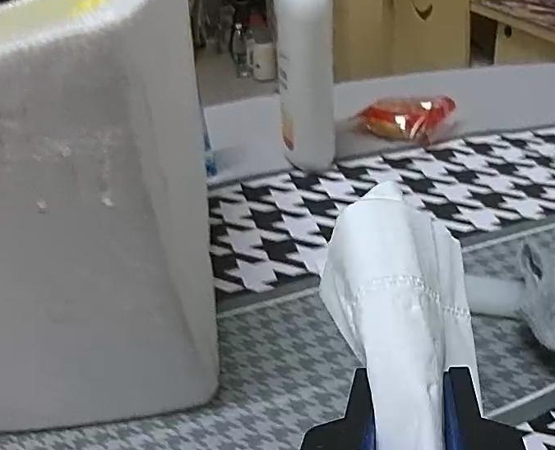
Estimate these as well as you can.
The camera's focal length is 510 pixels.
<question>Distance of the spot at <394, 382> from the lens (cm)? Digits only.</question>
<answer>9.9</answer>
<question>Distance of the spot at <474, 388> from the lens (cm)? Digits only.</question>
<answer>10.5</answer>
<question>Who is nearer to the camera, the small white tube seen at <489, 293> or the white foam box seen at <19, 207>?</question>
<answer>white foam box</answer>
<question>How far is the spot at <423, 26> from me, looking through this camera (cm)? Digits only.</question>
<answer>117.0</answer>
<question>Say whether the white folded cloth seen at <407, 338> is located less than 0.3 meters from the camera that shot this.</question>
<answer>yes</answer>
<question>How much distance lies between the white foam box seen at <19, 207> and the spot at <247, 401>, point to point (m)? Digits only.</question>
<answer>0.128</answer>
